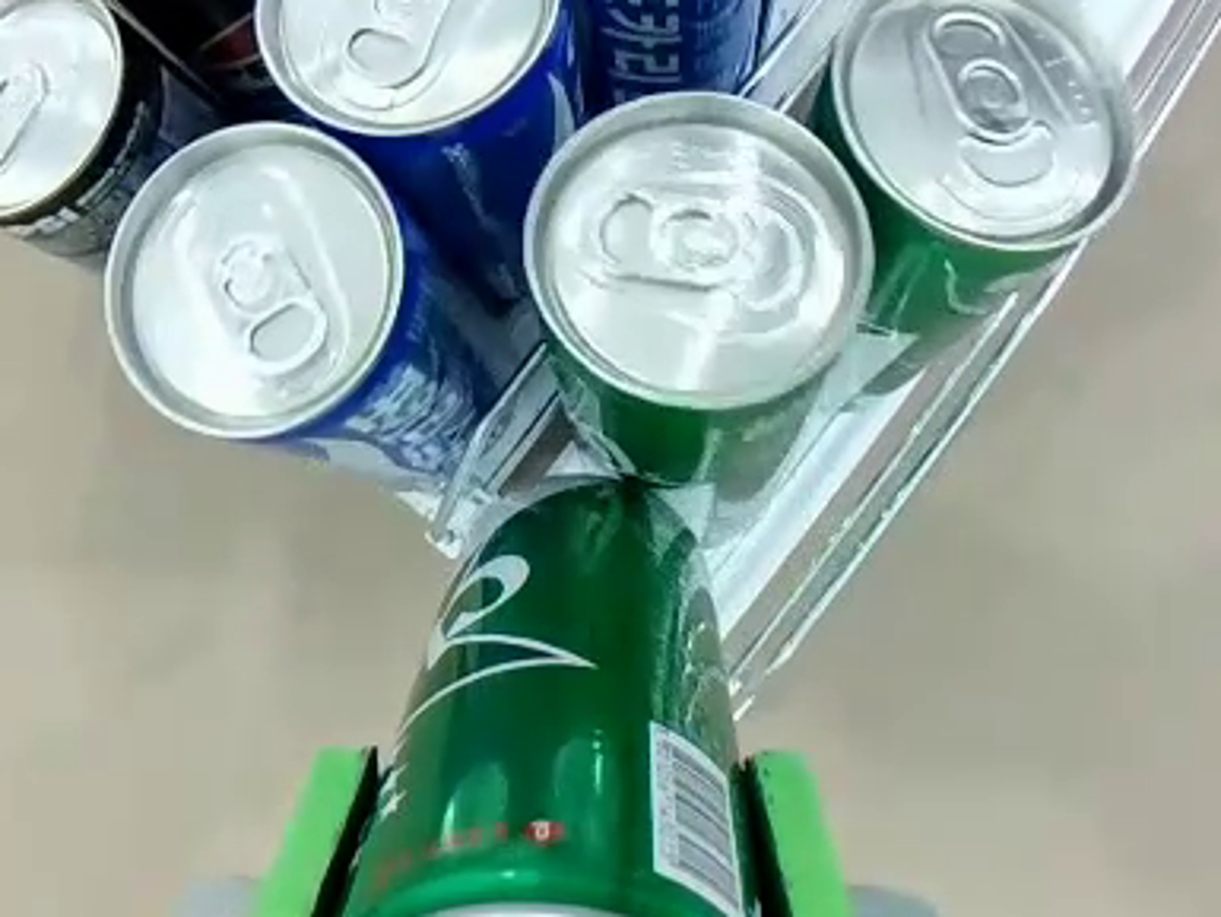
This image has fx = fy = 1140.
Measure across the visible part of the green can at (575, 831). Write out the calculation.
Real size ≈ 4.2 cm
Edges: (369, 831), (746, 831)
Apparent size = 746 − 369 = 377 px
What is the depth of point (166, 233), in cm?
18.0
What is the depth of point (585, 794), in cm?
11.3
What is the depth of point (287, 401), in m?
0.178
